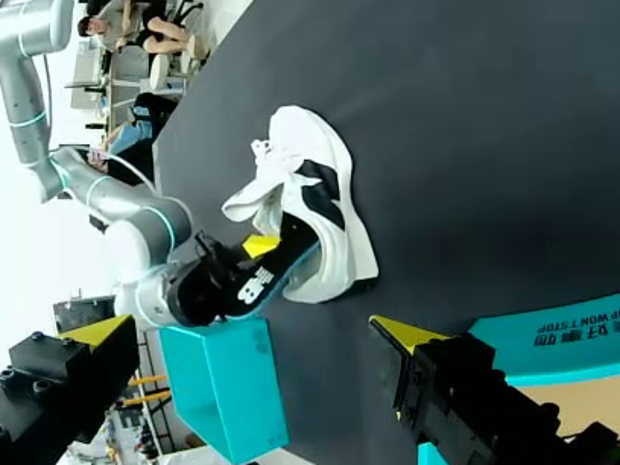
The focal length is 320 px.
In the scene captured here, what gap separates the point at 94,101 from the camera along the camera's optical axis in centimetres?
272.4

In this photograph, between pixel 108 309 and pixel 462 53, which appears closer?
pixel 462 53

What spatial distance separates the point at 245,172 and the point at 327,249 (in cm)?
33.3

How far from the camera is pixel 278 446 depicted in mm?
583

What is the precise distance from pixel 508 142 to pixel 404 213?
0.504 ft

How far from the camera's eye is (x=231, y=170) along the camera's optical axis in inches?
26.95

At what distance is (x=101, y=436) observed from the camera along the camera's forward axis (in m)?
2.284

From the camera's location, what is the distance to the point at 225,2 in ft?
6.763

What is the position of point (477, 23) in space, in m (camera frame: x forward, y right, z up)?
(0.265, 0.200, 0.218)

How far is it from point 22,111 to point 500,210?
0.791 meters

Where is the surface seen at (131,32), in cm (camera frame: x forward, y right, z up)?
(225.3, -162.7, 189.1)

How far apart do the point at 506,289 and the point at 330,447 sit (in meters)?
0.431

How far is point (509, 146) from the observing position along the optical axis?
274mm

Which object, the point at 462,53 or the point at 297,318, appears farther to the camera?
the point at 297,318

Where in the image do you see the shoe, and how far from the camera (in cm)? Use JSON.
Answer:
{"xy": [309, 216], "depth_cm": 38.2}

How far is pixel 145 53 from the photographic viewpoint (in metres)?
2.829

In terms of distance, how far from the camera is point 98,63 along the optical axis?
108.85 inches
